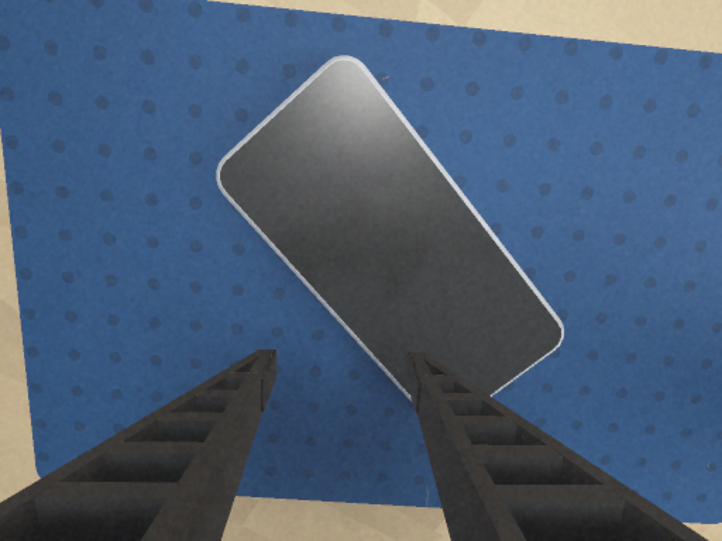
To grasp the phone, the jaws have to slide right.
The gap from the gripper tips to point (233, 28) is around 13.3 cm.
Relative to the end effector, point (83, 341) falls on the left.
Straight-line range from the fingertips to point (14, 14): 17.9 cm.
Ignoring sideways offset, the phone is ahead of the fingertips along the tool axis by 4.5 cm.
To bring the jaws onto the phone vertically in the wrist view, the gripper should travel 3.7 cm up.
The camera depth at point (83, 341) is 18.6 cm.
